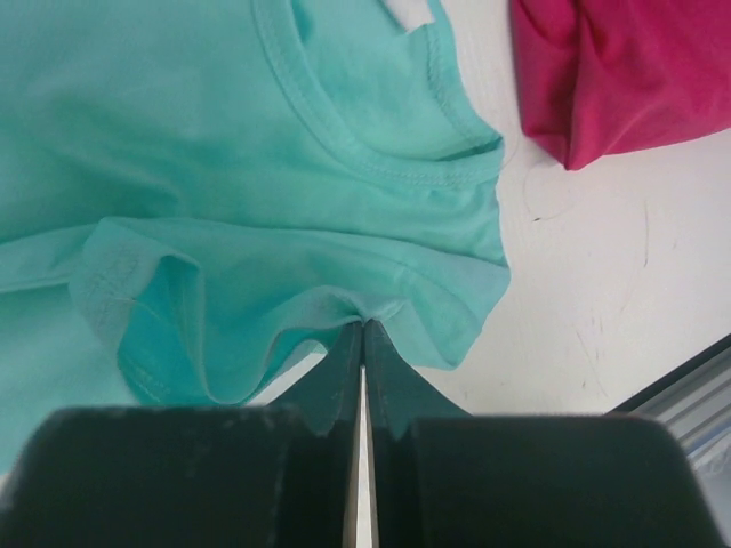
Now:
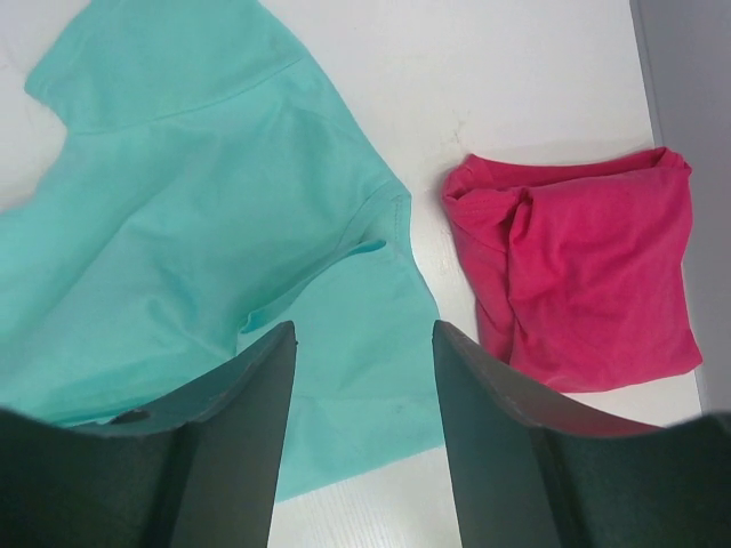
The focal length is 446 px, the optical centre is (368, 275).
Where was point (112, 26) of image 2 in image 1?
out of view
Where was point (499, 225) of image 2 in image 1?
out of view
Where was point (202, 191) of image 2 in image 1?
out of view
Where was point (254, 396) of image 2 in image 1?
on the gripper
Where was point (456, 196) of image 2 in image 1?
out of view
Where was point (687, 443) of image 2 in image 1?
on the gripper
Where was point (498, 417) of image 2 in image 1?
on the gripper
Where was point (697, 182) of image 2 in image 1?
out of view
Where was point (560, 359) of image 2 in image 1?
[661, 71]
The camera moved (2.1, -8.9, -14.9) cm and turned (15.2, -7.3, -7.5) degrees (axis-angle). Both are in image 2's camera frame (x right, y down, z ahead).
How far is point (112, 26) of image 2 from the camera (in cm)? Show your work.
Match in image 1: out of view, so can't triangulate
Depth by eye ~ 32.2 cm
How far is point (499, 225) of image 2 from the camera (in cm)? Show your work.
Match in image 1: out of view, so can't triangulate
Depth by eye ~ 35.9 cm
